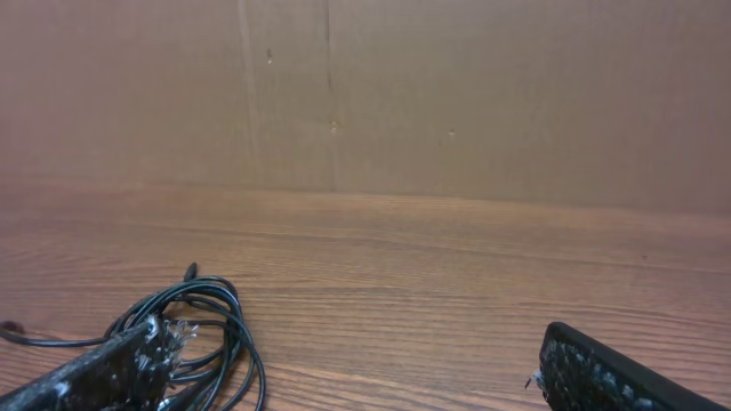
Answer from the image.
The surface at (617, 103) sits 20.8 in from the camera.
From the lens, the surface at (619, 159) is about 22.0 in away.
The distance between the camera and the surface at (700, 236) comes out to 19.4 in.
The z-distance from the camera to the surface at (388, 272) is 17.2 in.
Comparing how far the surface at (575, 99) and the surface at (455, 273) are from the camera, the farther is the surface at (575, 99).
Measured in 3D, the distance from the surface at (432, 222) to the surface at (575, 99) is 10.8 in.
